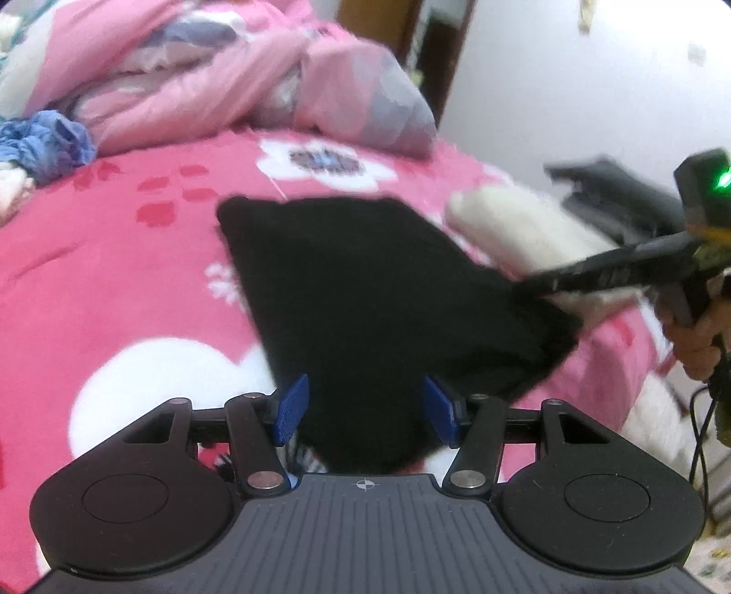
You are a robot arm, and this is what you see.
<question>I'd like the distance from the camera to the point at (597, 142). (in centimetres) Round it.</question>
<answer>Approximately 118 cm.</answer>
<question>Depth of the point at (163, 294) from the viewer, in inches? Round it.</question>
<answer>Somewhere near 8 in.</answer>
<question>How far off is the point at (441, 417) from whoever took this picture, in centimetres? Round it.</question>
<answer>It's roughly 11 cm from the lens.</answer>
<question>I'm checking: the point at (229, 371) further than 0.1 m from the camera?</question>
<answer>yes</answer>
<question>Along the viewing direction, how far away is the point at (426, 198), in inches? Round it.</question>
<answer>Estimated at 20 in.</answer>
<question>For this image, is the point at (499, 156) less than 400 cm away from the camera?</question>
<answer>yes</answer>
